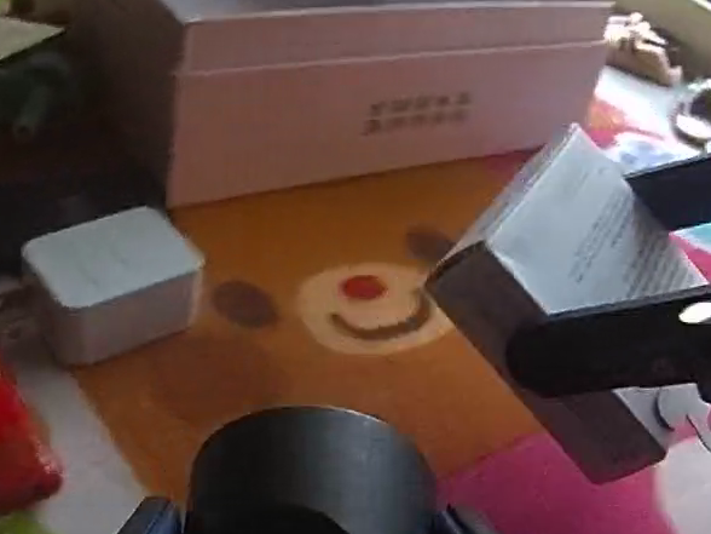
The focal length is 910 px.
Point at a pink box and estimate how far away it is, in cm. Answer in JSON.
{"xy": [271, 30], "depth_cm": 28.1}
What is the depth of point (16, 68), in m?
0.31
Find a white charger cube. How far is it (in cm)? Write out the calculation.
Pixel: (116, 282)
Edge pixels: (40, 308), (201, 256)
Apparent size = √((201 - 40)² + (308 - 256)²) = 169 px
Physical size ≈ 4.6 cm
Distance = focal length × physical size / apparent size = 910 × 4.6 / 169 = 24.8 cm
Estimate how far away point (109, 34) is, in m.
0.31
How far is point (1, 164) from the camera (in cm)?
31.1
